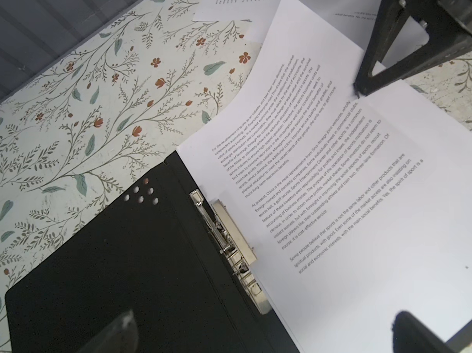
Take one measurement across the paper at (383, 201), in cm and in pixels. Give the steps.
True size ≈ 24.0 cm
Edge pixels: (287, 329), (448, 116)
Size in the image = √((448 − 287)² + (329 − 116)²) = 267 px
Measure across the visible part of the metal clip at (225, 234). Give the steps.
True size ≈ 13.1 cm
Edge pixels: (196, 189), (270, 304)
Size in the image = √((270 − 196)² + (304 − 189)²) = 137 px
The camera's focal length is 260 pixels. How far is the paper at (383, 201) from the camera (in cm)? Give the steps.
Distance from the camera = focal length × true size / size in the image = 260 × 24.0 / 267 = 23.4 cm
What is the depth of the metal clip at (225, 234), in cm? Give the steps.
Distance from the camera = focal length × true size / size in the image = 260 × 13.1 / 137 = 24.9 cm
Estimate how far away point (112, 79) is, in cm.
40.1
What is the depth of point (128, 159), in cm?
34.1
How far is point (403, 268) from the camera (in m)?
0.220
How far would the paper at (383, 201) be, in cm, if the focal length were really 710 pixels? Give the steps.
Distance from the camera = focal length × true size / size in the image = 710 × 24.0 / 267 = 63.8 cm
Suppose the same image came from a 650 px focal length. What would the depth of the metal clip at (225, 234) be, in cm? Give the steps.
Distance from the camera = focal length × true size / size in the image = 650 × 13.1 / 137 = 62.2 cm
